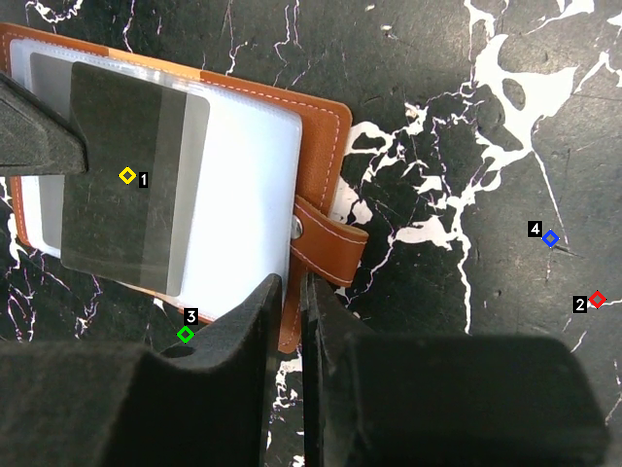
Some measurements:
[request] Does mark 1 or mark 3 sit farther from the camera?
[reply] Farther: mark 3
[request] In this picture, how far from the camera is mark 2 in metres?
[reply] 0.121 metres or so.
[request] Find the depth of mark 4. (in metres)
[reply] 0.120 metres, roughly.
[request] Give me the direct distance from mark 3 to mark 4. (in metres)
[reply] About 0.161 metres.
